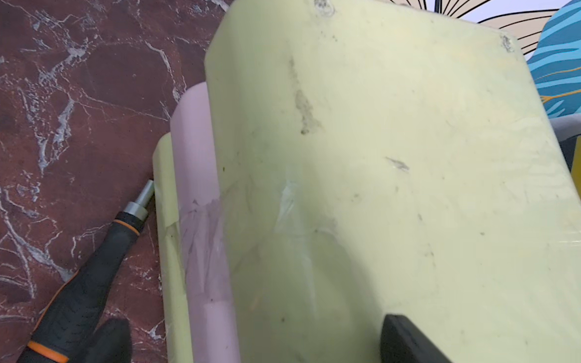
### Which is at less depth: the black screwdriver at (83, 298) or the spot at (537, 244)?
the spot at (537, 244)

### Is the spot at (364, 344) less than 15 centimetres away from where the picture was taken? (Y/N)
Y

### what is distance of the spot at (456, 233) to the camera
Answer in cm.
13.6 centimetres

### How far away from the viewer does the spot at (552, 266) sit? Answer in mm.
166 millimetres

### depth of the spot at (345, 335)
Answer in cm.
10.3 centimetres

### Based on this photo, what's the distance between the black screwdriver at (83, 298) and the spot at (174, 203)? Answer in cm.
8.8 centimetres

